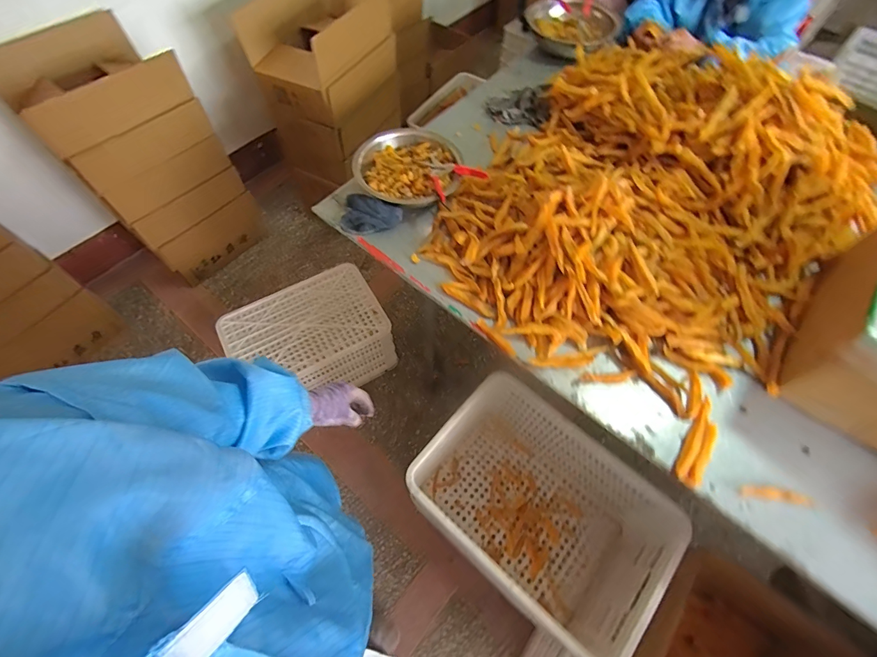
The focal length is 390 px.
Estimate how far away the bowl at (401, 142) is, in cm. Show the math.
Opposite edges: (350, 163), (462, 163)
True size ≈ 28.3 cm
Size in pixels = 462 - 350 = 112 px
Depth = focal length · true size / size in pixels = 390 · 28.3 / 112 = 98.5 cm
